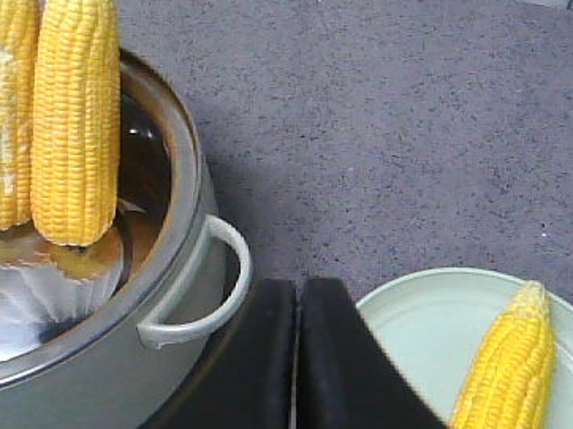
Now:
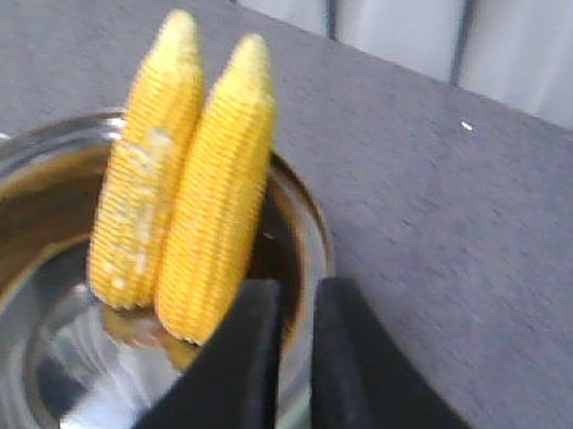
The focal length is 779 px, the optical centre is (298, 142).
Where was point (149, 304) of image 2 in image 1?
[27, 222]
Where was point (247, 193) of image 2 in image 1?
[101, 92]
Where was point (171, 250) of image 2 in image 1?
[37, 164]
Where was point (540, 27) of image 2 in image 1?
out of view
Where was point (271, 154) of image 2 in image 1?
[119, 49]
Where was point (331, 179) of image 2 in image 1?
[196, 72]
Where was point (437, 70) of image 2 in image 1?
out of view
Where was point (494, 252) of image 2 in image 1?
[359, 107]
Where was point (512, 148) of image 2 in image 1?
[363, 8]
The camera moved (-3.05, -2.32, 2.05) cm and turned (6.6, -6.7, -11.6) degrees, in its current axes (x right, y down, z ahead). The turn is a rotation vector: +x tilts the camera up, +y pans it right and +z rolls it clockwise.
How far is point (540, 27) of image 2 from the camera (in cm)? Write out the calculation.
Same point in image 1: out of view, so can't triangulate
Depth by eye ≈ 67.5 cm
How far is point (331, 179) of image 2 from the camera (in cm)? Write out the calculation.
Same point in image 1: (196, 72)
Lens distortion: small
Corrected for the turn = (196, 72) rotated by (-6.6, 6.7, 11.6) degrees = (294, 152)
Disparity in x = 294 - 331 = -37 px
Pixels from centre = 294 - 298 = -4 px
Depth = (focal length × move right - pixels from centre × move ahead) / disparity = (779 × (-3.05) - (-4) × 2.05) / (-37) = (-2375.95 - (-8.2)) / (-37) = -2367.75 / (-37) = 64.0 cm
